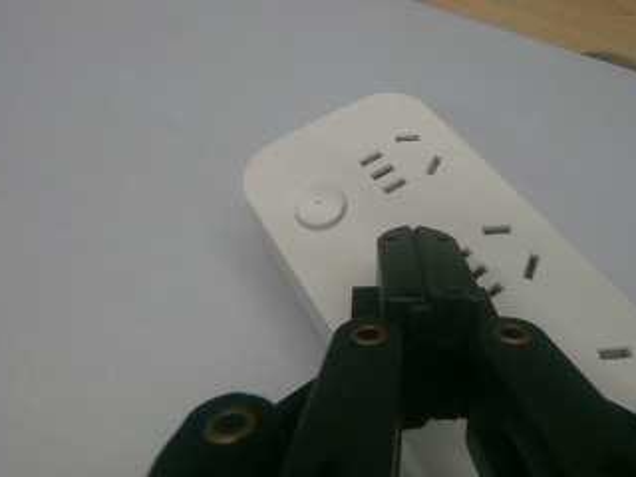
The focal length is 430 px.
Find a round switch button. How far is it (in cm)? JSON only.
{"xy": [320, 203], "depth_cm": 12.3}
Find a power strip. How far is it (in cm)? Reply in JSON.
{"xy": [372, 171], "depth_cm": 13.1}
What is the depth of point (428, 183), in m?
0.128
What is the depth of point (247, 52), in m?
0.210
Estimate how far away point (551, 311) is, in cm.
10.7
